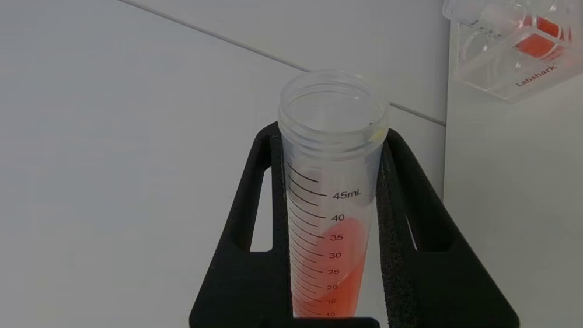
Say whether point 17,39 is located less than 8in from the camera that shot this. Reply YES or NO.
NO

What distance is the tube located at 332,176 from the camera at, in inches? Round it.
about 4in

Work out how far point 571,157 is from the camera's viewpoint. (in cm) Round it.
about 31cm

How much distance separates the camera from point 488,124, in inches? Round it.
about 16in

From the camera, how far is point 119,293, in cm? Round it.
about 32cm

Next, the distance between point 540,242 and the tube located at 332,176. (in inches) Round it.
about 12in

